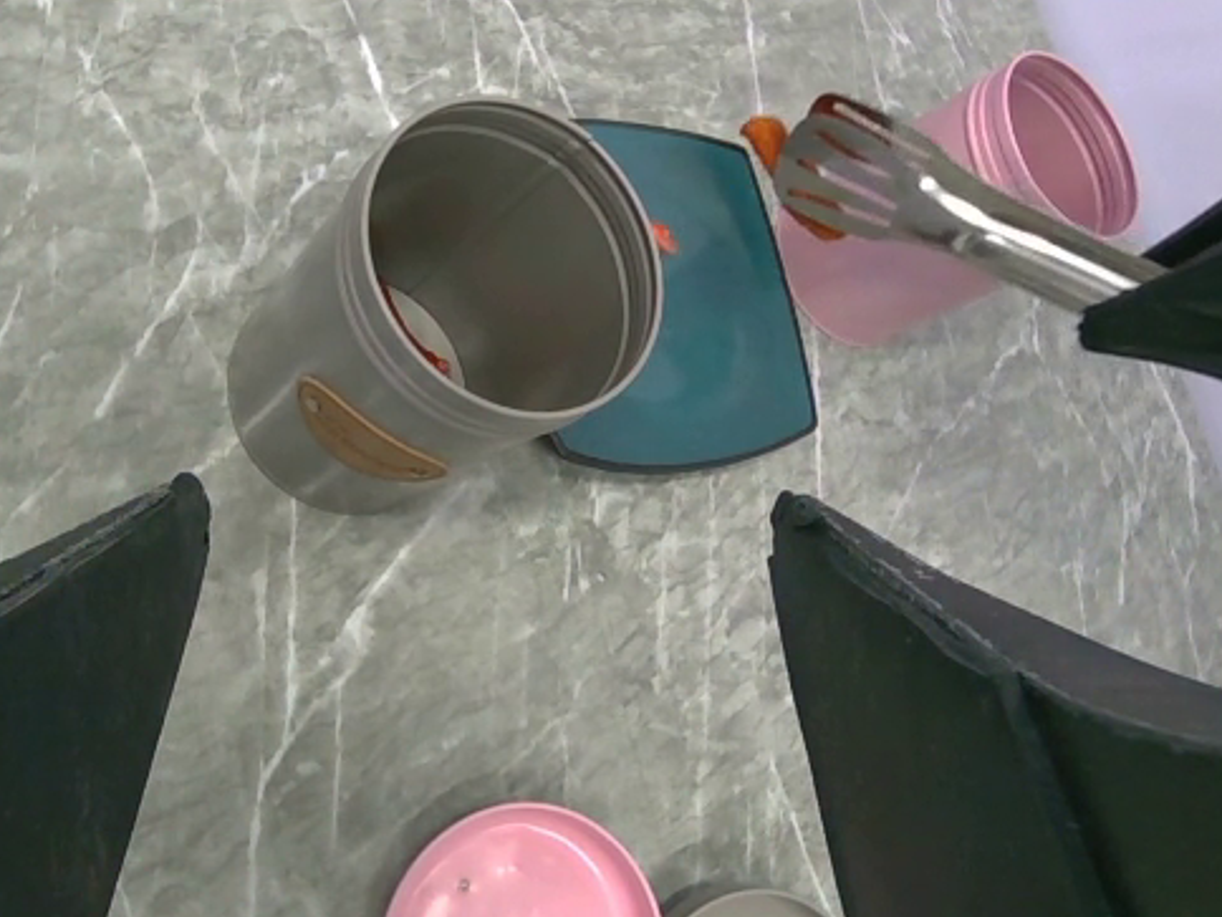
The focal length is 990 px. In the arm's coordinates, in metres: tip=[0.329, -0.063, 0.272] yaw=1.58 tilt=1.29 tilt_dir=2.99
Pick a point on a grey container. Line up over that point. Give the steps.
Grey container: pixel (465, 301)
Spot straight below the gripper: (173, 662)
Offset right in the image: about 0.092 m
Offset up in the image: about 0.151 m
Image right, in the arm's axes = (cos(yaw), sin(yaw)) = (cos(1.58), sin(1.58)) = (-0.009, 1.000)
Image up, in the arm's axes = (-sin(yaw), cos(yaw)) = (-1.000, -0.009)
Move = offset right * image right + offset up * image up = 0.092 * (-0.009, 1.000) + 0.151 * (-1.000, -0.009) = (-0.152, 0.091) m
Goal = tip + move = (0.329, -0.063) + (-0.152, 0.091) = (0.177, 0.028) m
Distance to move = sqrt((-0.152)^2 + 0.091^2) = 0.177 m
Lined up already (within 0.02 m)? 0.177 >= 0.02, so no
